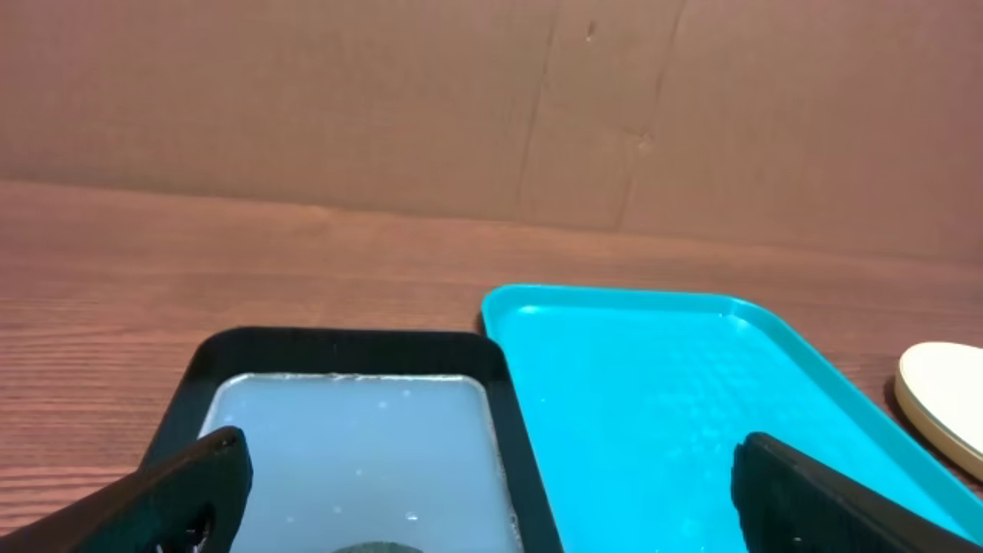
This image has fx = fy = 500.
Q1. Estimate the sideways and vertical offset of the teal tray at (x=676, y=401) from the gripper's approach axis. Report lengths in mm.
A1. In the tool frame, pointing the fingers straight at the teal tray at (x=676, y=401) calls for a shift of 139 millimetres right and 179 millimetres down.

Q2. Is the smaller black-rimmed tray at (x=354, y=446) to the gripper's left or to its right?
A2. The lateral correction needed for the smaller black-rimmed tray at (x=354, y=446) is to the left.

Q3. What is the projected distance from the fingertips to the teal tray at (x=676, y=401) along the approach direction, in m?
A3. Measured along the approach axis, the fingertips are short of the teal tray at (x=676, y=401) by 0.229 metres.

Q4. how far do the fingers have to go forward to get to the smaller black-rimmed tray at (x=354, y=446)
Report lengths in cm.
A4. Counting only the direction the gripper points, the smaller black-rimmed tray at (x=354, y=446) is ahead of the jaw tips by 15.0 centimetres.

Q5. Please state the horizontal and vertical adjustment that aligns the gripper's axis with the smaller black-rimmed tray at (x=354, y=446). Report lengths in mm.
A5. The alignment correction needed for the smaller black-rimmed tray at (x=354, y=446) in gripper coordinates is 82 millimetres left and 147 millimetres down.

